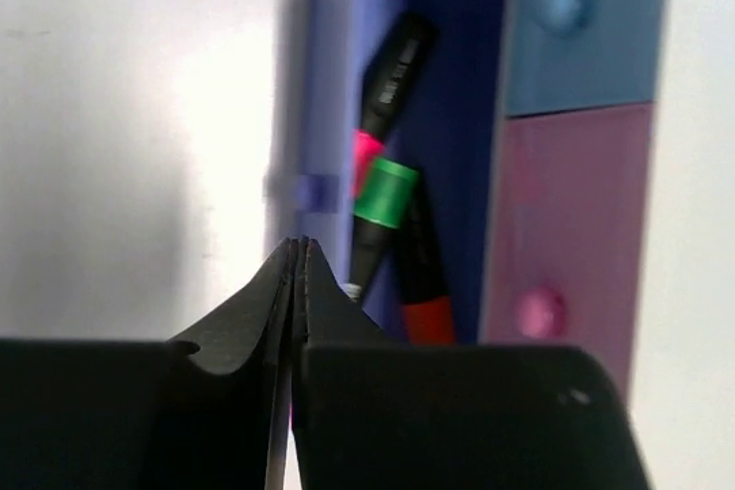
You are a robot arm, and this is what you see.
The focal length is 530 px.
Depth of the green cap from the viewer?
(A) 114.7cm
(B) 27.7cm
(C) 56.3cm
Answer: (B)
Set the gripper width for the green cap: how wide is it?
(A) 2.5cm
(B) 5.2cm
Answer: (A)
